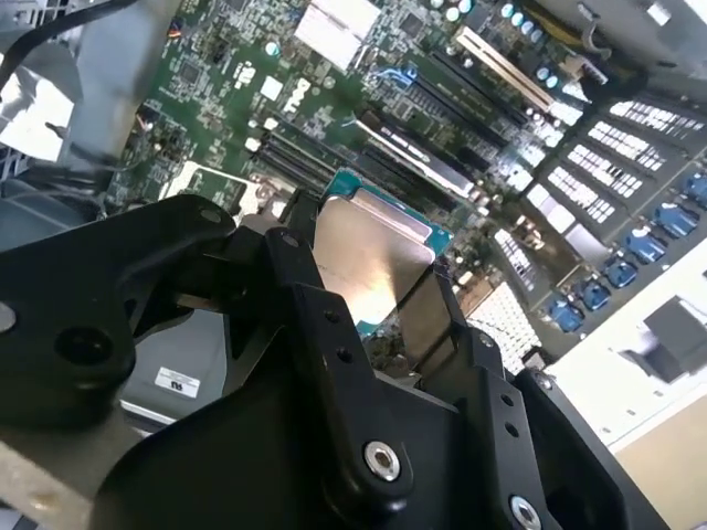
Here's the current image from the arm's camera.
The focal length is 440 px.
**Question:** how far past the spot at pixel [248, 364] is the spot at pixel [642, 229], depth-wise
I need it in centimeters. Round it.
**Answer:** 16

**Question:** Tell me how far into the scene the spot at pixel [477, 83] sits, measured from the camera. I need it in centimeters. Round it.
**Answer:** 31

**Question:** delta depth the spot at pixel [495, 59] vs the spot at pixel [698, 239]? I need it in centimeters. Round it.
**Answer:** 8

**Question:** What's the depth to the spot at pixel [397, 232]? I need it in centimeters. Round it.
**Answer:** 14

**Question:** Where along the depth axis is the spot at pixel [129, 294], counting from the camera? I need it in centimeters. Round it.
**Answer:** 8

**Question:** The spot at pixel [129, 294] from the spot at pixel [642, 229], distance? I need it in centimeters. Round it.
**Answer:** 27

